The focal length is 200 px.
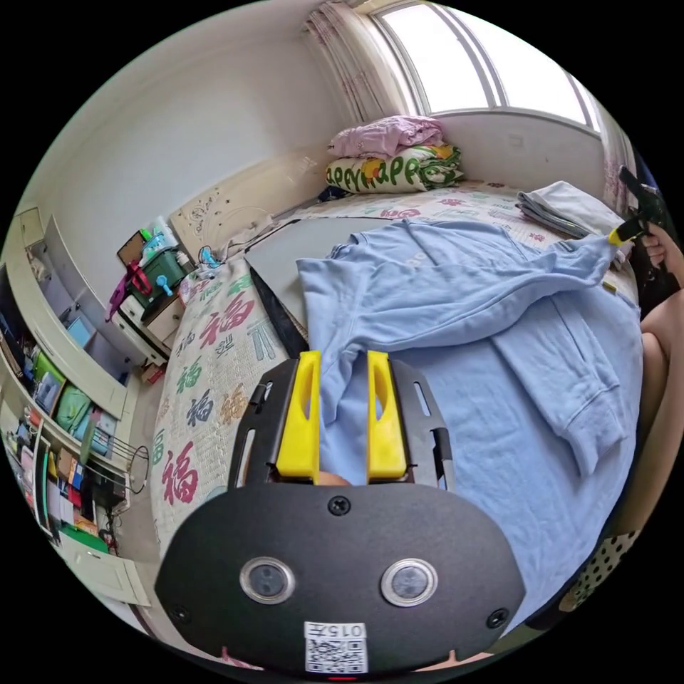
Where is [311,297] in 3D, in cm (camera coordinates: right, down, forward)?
(-7.0, -10.2, 38.5)

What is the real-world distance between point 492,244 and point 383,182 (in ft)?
4.037

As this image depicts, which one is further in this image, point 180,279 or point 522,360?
point 180,279

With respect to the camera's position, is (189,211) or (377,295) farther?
(189,211)

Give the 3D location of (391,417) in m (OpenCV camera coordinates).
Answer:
(0.019, 0.028, 0.079)

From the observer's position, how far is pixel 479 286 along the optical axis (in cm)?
27.9

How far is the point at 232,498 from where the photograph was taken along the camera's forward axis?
0.044 metres

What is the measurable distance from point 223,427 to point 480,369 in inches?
16.27

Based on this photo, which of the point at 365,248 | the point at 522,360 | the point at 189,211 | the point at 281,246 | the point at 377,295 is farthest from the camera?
the point at 189,211

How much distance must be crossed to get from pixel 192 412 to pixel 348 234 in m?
0.725

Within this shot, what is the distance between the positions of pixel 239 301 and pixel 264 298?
0.178m

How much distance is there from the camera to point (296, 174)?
157.1 centimetres

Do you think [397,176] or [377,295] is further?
[397,176]

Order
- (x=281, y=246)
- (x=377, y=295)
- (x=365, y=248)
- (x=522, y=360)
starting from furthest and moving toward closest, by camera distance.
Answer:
(x=281, y=246), (x=365, y=248), (x=377, y=295), (x=522, y=360)

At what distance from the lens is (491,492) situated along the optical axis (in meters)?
0.129

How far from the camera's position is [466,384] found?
20.9cm

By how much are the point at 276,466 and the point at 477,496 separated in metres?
0.192

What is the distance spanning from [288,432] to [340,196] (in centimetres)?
199.0

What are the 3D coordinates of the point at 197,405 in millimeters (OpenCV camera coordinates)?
(-344, 130, 372)

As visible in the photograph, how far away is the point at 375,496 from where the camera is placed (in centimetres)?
4.7

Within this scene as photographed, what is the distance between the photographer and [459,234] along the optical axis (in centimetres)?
41.0

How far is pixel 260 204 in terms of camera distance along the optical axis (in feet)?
5.266

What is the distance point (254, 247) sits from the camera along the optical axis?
1.159 meters
